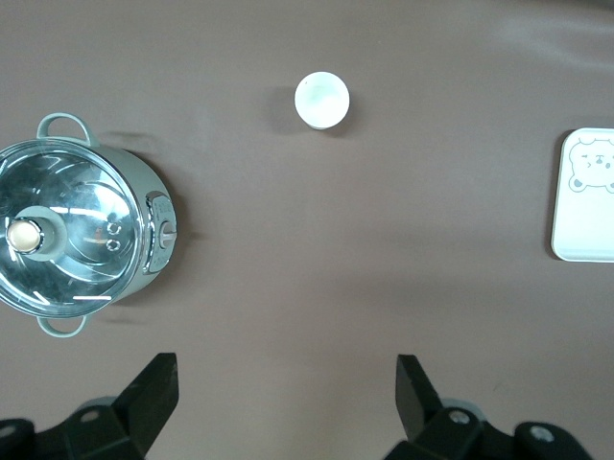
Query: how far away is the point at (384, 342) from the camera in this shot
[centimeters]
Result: The range from the camera to the point at (384, 342) is 65.1 centimetres.
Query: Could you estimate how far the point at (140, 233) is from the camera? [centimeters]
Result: The camera sees the point at (140, 233) at a depth of 49.4 centimetres.
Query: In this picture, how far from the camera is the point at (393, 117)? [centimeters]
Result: From the viewpoint of this photo, the point at (393, 117) is 60.8 centimetres away.
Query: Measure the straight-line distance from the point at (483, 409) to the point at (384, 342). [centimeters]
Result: The real-world distance between the point at (483, 409) and the point at (384, 342) is approximately 22.3 centimetres.
